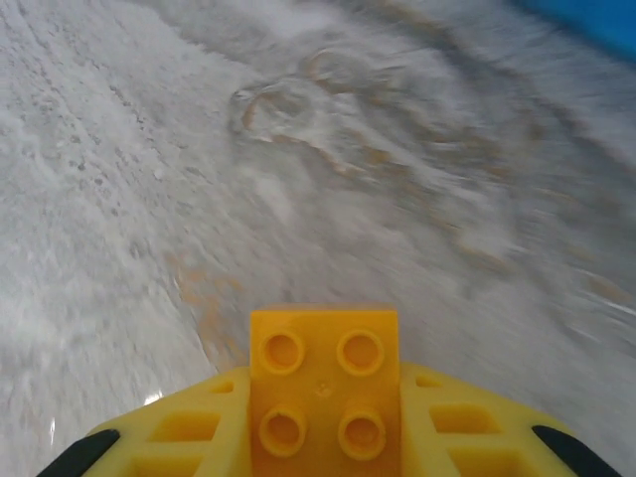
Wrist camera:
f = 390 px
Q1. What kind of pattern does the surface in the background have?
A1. It has a marbled, stone-like pattern of grey and white with brownish veins and swirls.

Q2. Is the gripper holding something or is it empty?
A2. The gripper is holding a toy brick between its jaws.

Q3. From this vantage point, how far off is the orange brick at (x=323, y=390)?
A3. 8 centimetres

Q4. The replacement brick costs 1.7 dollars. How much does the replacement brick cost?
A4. 1.7 dollars

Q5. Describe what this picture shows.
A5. A yellow gripper holds a yellow-orange toy brick with four round studs above a glossy grey marbled surface, with a bit of something blue in the top right corner.

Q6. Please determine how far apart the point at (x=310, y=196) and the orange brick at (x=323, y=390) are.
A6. 7 centimetres

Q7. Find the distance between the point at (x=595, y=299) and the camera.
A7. 12 centimetres

